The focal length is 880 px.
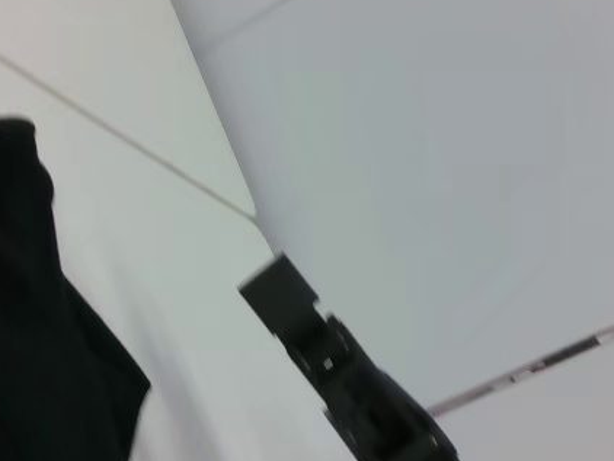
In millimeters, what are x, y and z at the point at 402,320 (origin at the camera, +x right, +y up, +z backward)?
(72, -68, -672)

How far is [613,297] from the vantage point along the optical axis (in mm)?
628

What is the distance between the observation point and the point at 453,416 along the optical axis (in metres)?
0.646

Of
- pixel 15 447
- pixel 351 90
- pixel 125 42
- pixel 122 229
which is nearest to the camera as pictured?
pixel 15 447

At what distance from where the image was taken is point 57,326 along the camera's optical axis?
0.313m

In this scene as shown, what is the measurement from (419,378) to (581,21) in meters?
0.290

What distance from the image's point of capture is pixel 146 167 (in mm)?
527

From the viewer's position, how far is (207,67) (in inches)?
30.16

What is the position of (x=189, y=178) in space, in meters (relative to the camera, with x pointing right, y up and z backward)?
(-0.080, 0.036, -0.599)

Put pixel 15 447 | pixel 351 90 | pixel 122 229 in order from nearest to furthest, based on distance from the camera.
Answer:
pixel 15 447
pixel 122 229
pixel 351 90

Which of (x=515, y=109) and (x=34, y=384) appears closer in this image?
(x=34, y=384)

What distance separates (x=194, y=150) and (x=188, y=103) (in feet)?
0.203

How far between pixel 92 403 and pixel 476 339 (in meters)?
0.398

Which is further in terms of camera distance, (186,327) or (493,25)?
(493,25)

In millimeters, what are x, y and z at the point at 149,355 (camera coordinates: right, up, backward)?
(-73, -58, -408)

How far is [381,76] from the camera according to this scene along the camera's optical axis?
0.715m

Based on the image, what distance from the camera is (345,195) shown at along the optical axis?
706mm

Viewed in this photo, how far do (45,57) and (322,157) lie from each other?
0.984 ft

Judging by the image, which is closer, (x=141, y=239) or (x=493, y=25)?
(x=141, y=239)

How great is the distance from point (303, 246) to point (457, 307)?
0.131m

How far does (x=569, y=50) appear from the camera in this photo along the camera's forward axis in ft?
2.207

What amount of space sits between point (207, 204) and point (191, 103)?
11.6 centimetres

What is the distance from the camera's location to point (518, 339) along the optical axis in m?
0.643
